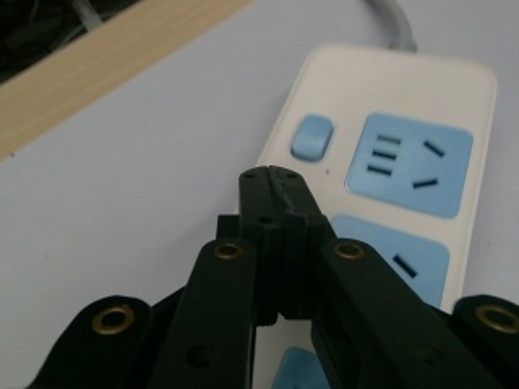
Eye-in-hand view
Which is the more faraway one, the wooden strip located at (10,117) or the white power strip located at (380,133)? the wooden strip
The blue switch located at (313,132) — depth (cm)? about 13 centimeters
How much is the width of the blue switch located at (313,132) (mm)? about 12 millimeters
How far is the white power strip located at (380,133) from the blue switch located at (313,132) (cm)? about 2 centimeters
